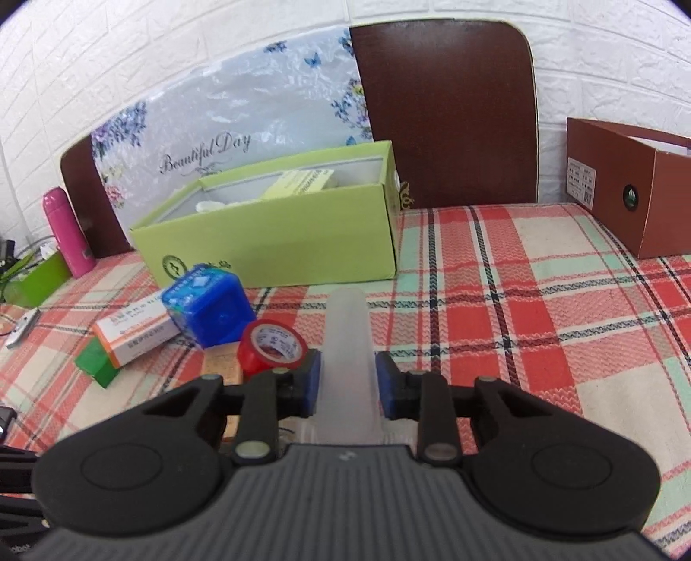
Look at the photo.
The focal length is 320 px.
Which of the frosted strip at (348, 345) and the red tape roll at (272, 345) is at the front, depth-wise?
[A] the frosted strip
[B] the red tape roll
A
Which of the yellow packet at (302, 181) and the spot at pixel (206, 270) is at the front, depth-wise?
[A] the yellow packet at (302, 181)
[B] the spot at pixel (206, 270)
B
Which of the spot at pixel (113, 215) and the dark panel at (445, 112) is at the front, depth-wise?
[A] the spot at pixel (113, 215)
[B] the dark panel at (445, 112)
B
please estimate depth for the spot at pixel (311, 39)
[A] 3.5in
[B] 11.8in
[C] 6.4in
B
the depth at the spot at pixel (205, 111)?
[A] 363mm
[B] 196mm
A
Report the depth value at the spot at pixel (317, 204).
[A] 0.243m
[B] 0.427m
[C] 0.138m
A
